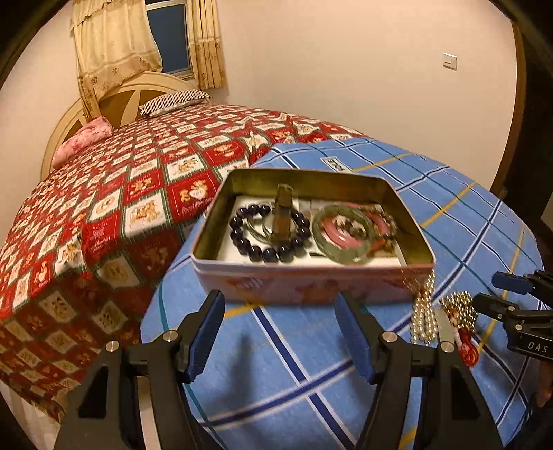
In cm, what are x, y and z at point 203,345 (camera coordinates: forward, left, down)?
(8.0, 3.2, 4.6)

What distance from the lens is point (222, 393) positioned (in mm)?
110

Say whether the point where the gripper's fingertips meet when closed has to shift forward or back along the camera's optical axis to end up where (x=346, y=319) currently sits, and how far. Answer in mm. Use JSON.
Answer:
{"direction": "back", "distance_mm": 35}

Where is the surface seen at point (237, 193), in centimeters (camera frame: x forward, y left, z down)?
(26.5, 5.2, -5.8)

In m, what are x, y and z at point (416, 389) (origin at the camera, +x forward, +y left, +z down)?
(0.103, -0.103, 0.112)

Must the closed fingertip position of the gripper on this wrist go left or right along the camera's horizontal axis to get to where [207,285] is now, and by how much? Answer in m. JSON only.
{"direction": "left", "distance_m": 0.055}

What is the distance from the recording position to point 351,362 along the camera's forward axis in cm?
12.8

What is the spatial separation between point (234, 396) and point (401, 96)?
1.537 meters

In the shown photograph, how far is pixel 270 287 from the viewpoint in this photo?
152 millimetres

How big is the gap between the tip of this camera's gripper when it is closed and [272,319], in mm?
38

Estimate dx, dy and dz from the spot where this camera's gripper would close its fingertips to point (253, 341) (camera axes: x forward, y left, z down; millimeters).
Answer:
(11, 18, 40)

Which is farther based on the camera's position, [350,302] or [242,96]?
[242,96]

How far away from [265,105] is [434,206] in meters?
2.346

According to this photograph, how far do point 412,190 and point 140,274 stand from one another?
49.7cm

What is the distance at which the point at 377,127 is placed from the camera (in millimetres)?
1231

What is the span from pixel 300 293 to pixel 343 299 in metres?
0.056

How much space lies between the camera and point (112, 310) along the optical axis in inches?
12.74

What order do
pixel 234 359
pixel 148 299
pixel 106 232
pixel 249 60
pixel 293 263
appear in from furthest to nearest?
pixel 249 60, pixel 148 299, pixel 106 232, pixel 293 263, pixel 234 359

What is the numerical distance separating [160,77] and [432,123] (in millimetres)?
2232

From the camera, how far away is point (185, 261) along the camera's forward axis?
202 millimetres

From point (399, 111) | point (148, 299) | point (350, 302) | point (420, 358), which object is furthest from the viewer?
point (399, 111)

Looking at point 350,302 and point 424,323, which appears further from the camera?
point 424,323

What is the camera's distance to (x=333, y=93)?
134.7cm

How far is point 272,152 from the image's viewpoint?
361 millimetres

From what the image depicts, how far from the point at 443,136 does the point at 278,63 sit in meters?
1.646

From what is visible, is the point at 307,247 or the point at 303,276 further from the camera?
the point at 307,247

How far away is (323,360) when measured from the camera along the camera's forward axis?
130 millimetres
